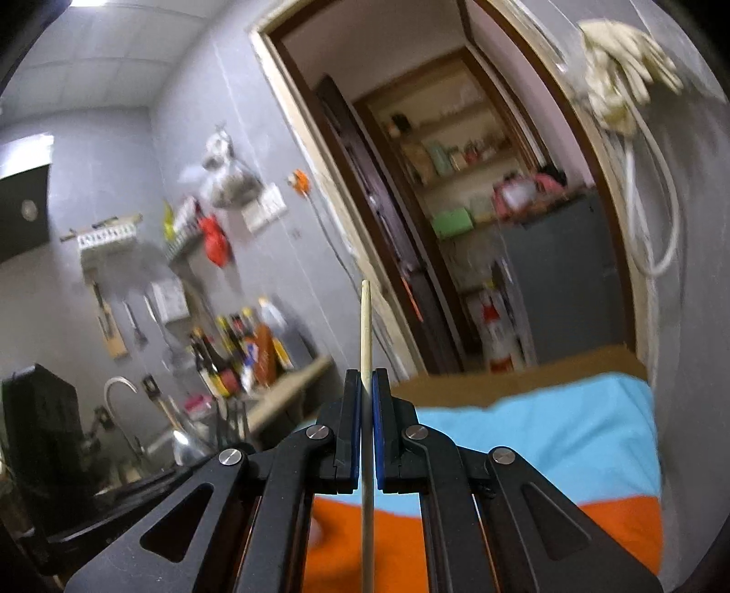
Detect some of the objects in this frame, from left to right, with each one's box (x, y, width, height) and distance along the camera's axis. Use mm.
1. metal ladle: [144, 294, 46, 81], 900 mm
2. red plastic bag: [199, 215, 31, 53], 864 mm
3. clear plastic bag: [200, 128, 62, 81], 727 mm
4. green plastic box: [431, 208, 43, 31], 1679 mm
5. gray refrigerator: [495, 189, 131, 177], 830 mm

